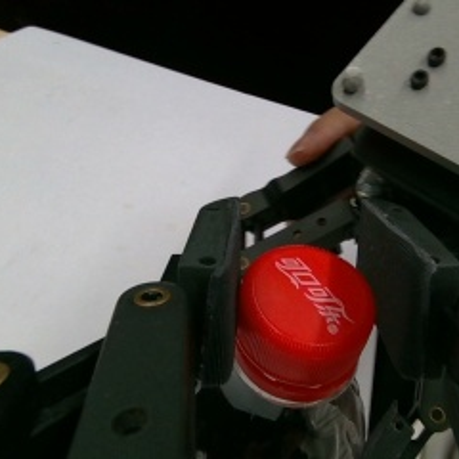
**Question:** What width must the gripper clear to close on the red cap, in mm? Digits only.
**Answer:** 28

